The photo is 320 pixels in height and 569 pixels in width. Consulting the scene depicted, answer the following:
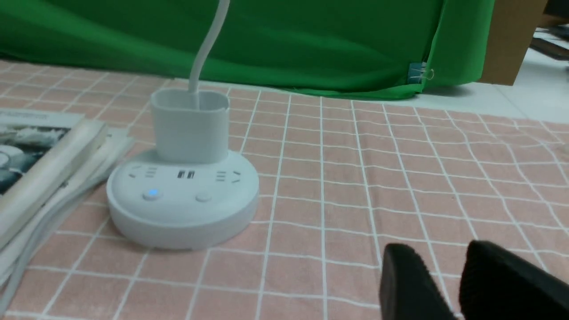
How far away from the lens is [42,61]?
0.61 m

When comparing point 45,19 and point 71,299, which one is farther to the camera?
point 45,19

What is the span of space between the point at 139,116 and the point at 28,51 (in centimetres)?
24.4

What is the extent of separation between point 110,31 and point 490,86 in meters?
0.64

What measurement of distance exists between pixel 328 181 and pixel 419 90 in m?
0.30

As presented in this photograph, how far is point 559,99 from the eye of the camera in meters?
0.70

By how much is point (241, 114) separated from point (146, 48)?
193mm

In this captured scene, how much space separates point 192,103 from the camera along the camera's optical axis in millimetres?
368

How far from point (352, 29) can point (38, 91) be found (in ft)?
1.44

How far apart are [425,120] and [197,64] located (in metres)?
0.35

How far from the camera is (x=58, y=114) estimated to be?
0.42 m

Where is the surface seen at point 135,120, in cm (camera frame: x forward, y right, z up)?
(49.6, -18.3, 5.4)

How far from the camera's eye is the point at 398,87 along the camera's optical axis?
0.63 meters

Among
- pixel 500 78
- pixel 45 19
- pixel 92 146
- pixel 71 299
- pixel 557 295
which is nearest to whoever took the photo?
pixel 557 295

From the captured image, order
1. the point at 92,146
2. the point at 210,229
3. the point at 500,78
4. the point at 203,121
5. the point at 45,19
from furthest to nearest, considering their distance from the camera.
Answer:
1. the point at 500,78
2. the point at 45,19
3. the point at 92,146
4. the point at 203,121
5. the point at 210,229

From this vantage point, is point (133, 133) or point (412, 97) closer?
point (133, 133)

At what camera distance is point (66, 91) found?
53.9 centimetres

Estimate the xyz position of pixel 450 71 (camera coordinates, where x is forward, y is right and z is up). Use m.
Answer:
(0.637, 0.262, 0.146)

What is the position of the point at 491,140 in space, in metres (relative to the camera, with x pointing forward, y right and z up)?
(0.546, 0.280, 0.032)

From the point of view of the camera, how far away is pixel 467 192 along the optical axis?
44.0 cm

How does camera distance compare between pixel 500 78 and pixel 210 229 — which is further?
pixel 500 78

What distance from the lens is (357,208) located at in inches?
15.74

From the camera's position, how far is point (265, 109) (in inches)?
22.03
